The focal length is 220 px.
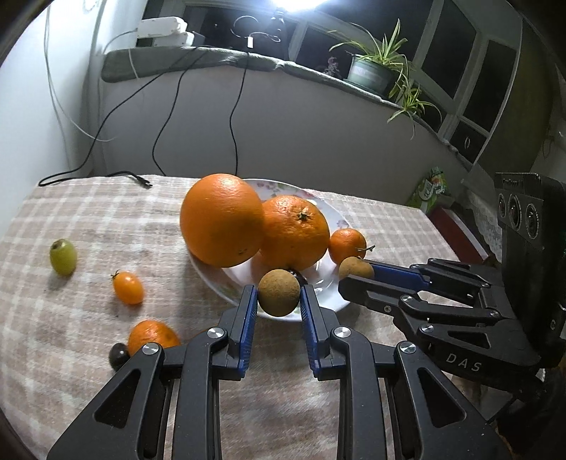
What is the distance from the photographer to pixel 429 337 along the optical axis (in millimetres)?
74

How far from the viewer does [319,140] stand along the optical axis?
57.7 centimetres

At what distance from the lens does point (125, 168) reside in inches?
18.40

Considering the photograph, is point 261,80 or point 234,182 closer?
point 234,182

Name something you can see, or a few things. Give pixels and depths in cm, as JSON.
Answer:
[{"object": "pale pot", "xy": [371, 73], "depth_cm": 48.3}]

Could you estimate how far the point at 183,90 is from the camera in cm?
38.1

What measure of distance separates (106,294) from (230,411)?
14.0 cm

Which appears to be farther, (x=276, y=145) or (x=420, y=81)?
(x=420, y=81)

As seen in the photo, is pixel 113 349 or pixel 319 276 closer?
pixel 113 349

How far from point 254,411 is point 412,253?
323mm

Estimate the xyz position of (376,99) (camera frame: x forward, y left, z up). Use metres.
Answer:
(0.502, -0.284, 0.397)

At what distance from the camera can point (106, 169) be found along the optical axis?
0.444 meters

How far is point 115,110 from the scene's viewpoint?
349mm

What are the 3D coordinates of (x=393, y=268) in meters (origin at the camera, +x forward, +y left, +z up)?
(0.147, -0.086, -0.025)

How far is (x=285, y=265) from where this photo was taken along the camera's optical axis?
183 millimetres

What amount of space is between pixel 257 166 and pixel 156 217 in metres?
0.421

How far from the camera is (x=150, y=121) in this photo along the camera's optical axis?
0.407m

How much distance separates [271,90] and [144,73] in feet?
1.010
